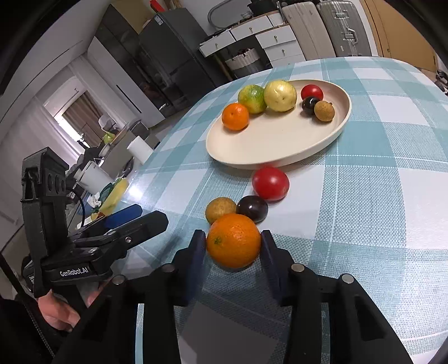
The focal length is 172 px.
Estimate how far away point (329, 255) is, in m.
0.103
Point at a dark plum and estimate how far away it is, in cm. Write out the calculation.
Pixel: (252, 208)
Endpoints: (239, 200), (267, 215)
Span in pixels = sqrt((267 - 239)^2 + (215 - 200)^2) = 32 px
Physical span: about 2.6 cm
Depth = focal length * physical span / span in pixels = 172 * 2.6 / 32 = 14.0 cm
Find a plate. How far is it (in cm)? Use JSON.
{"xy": [238, 156], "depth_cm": 21.4}
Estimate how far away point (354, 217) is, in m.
0.107
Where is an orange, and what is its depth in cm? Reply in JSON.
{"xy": [234, 241], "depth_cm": 10.9}
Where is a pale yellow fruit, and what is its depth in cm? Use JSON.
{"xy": [280, 95], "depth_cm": 19.9}
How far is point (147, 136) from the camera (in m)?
1.648
